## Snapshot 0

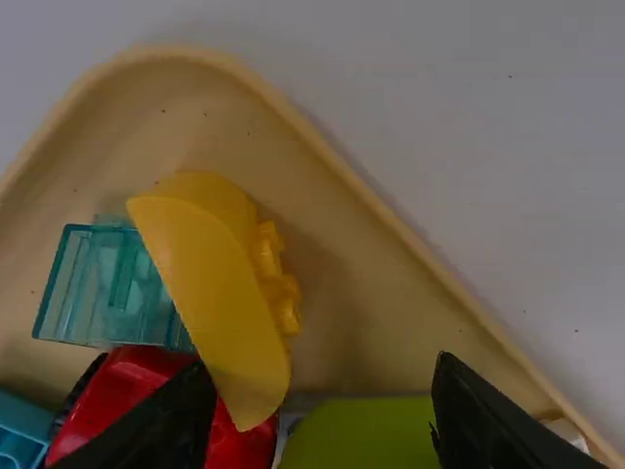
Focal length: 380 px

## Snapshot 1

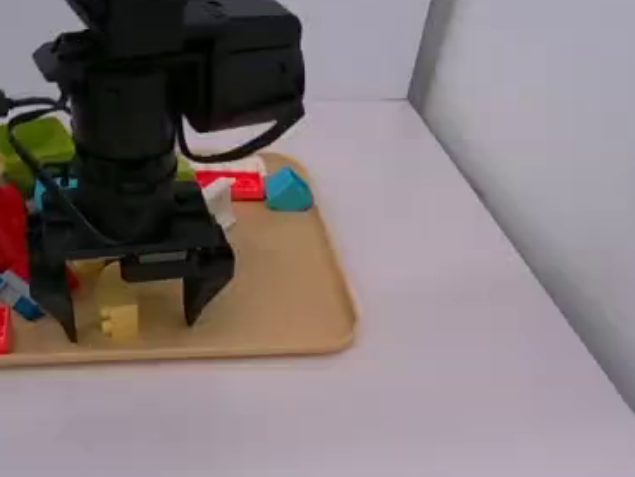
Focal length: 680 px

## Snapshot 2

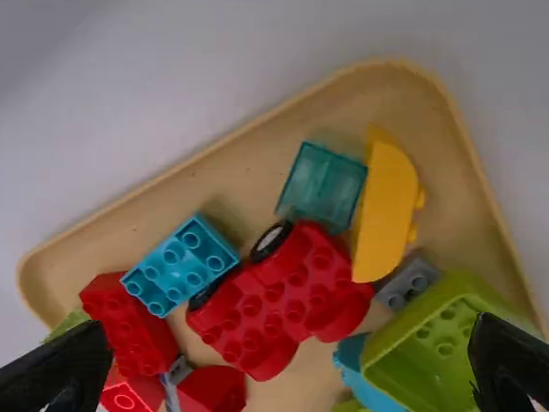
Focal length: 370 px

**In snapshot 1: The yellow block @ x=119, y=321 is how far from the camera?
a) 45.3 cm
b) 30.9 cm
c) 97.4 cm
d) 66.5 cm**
a) 45.3 cm

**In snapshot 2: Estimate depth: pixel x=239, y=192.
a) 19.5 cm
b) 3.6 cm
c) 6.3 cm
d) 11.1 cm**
a) 19.5 cm

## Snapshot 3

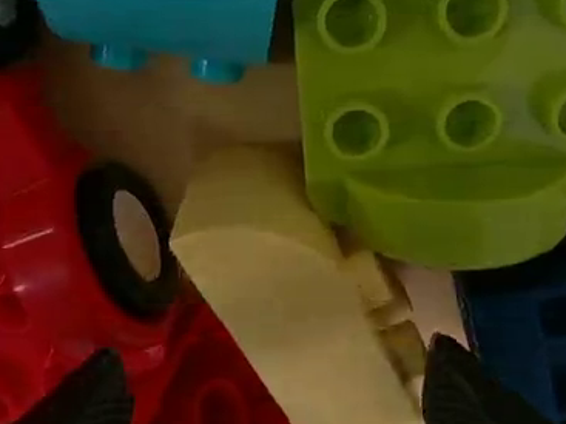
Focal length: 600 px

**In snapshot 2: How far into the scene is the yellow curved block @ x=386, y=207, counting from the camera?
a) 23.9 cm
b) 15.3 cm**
b) 15.3 cm

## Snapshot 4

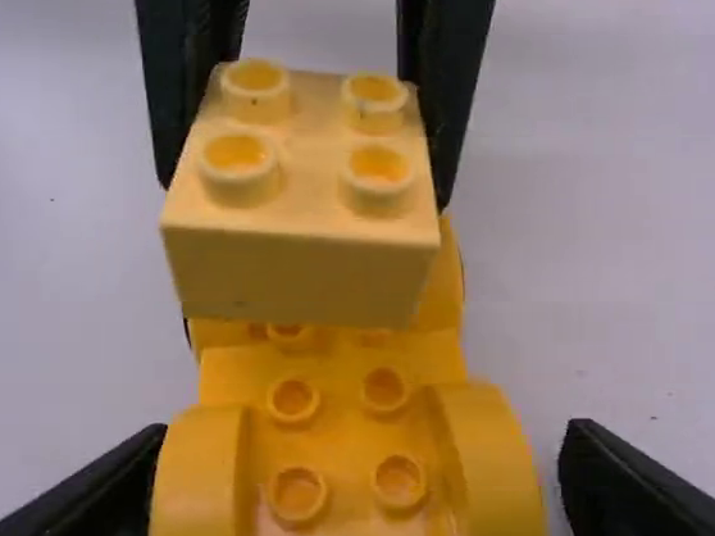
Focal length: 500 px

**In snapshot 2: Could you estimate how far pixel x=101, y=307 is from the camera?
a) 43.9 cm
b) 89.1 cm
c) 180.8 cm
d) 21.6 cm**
d) 21.6 cm

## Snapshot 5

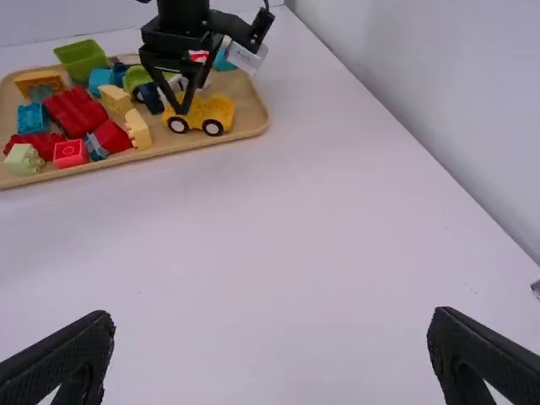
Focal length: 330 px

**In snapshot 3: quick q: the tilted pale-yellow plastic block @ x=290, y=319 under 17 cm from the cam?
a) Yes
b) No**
a) Yes

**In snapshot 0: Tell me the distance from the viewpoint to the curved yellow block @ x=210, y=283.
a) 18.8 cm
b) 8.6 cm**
b) 8.6 cm

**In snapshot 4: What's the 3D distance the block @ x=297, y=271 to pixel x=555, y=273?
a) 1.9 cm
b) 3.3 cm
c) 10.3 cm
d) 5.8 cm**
c) 10.3 cm

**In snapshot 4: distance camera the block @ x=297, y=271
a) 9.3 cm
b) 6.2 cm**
b) 6.2 cm

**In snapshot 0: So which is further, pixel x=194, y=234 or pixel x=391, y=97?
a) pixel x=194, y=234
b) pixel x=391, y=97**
b) pixel x=391, y=97

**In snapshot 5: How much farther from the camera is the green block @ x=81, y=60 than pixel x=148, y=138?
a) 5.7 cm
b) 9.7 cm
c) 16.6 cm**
b) 9.7 cm

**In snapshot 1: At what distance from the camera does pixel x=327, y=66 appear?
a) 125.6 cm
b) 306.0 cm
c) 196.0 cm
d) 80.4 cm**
d) 80.4 cm

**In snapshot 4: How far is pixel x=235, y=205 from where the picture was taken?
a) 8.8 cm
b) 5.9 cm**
b) 5.9 cm

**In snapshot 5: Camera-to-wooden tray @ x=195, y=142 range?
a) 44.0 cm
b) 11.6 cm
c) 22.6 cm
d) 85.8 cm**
a) 44.0 cm

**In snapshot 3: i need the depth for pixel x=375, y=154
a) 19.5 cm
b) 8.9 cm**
b) 8.9 cm

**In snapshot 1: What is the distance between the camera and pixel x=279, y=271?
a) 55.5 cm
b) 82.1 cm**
a) 55.5 cm

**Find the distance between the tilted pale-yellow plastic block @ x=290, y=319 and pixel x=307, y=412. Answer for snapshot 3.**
1.8 cm

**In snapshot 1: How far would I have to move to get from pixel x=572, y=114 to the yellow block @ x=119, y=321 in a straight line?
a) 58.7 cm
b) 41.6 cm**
b) 41.6 cm

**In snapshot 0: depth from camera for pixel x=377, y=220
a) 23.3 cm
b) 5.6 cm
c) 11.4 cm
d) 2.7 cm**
c) 11.4 cm

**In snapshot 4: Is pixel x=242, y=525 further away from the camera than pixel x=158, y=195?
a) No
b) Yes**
a) No

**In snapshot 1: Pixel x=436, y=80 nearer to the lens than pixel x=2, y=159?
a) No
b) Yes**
a) No

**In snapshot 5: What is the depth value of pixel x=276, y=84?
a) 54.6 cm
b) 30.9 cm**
a) 54.6 cm

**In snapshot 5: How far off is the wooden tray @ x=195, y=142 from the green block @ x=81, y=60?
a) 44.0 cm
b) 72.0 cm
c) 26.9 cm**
c) 26.9 cm

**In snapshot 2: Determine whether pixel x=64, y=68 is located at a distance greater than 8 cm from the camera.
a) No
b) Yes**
b) Yes

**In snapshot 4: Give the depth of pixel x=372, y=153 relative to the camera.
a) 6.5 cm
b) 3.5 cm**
a) 6.5 cm

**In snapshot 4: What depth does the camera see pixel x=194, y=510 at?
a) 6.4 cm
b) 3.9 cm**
a) 6.4 cm

